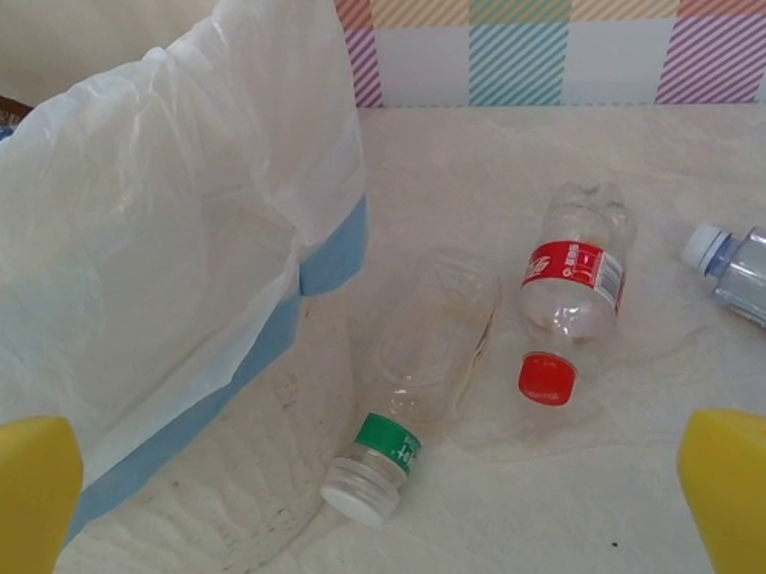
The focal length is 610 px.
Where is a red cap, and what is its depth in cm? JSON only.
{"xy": [547, 379], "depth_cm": 34.7}
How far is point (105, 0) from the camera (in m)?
0.313
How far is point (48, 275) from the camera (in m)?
0.120
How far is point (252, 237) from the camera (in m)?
0.168
